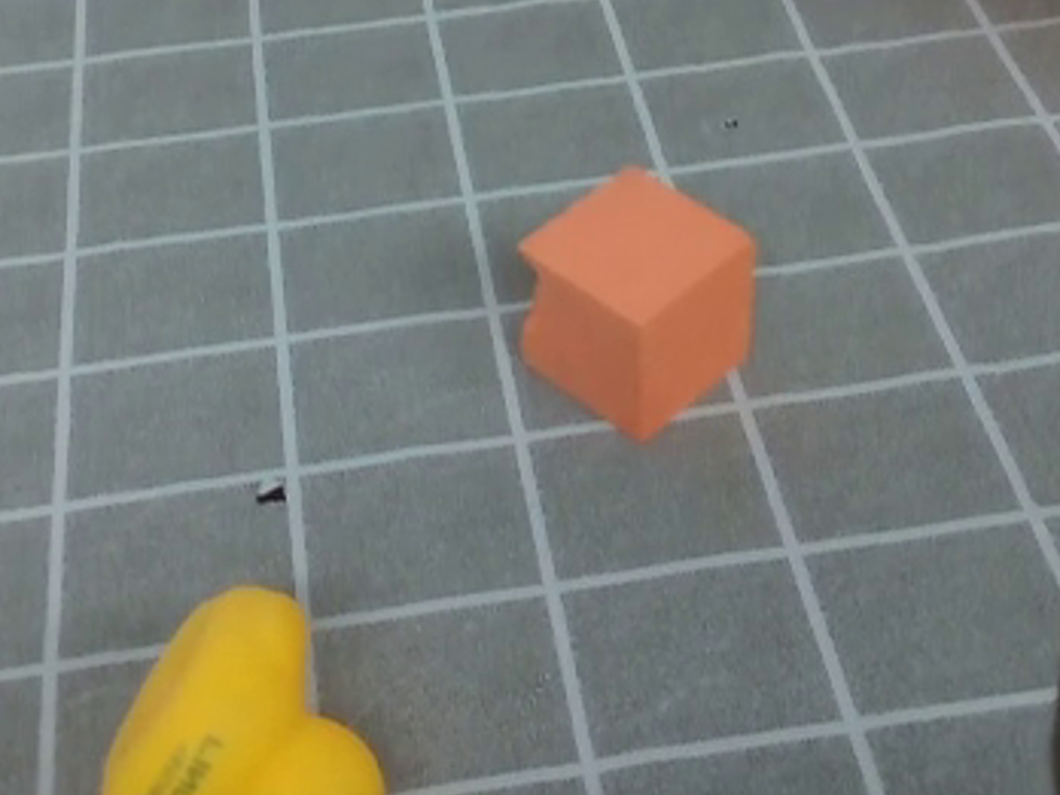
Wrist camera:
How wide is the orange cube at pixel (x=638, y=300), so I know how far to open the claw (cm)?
Roughly 5.5 cm.
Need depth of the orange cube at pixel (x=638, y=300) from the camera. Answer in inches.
Roughly 14.7 in.
